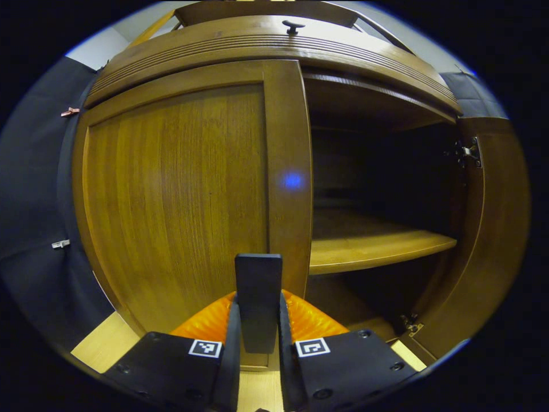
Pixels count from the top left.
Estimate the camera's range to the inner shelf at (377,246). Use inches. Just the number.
8.2
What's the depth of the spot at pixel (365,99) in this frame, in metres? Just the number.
0.188
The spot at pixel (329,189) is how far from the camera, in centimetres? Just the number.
51.2
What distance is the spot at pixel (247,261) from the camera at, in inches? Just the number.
4.3
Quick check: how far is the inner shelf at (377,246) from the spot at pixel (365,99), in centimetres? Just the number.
22.5
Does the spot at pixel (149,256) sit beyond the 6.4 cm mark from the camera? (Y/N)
Y
